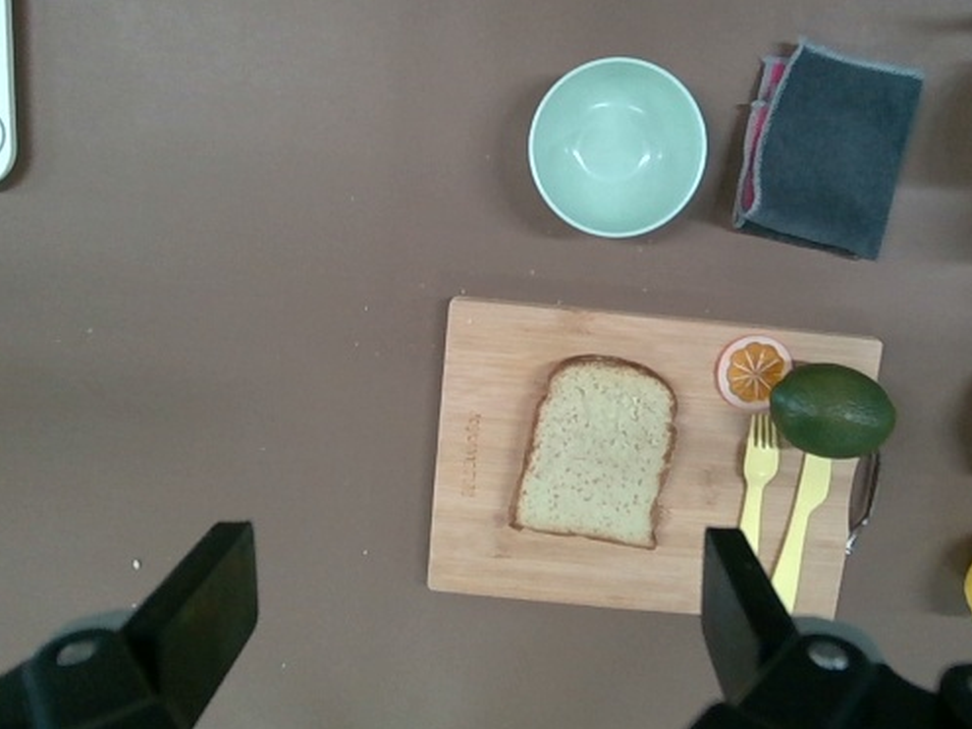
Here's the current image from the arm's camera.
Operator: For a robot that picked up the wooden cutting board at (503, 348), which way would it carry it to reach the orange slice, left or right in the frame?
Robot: Right
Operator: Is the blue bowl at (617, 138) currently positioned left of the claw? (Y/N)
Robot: N
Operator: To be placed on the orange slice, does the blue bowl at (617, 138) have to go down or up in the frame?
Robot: Down
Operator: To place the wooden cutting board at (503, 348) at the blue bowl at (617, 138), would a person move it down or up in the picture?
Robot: Up
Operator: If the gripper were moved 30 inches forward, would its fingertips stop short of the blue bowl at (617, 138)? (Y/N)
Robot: N
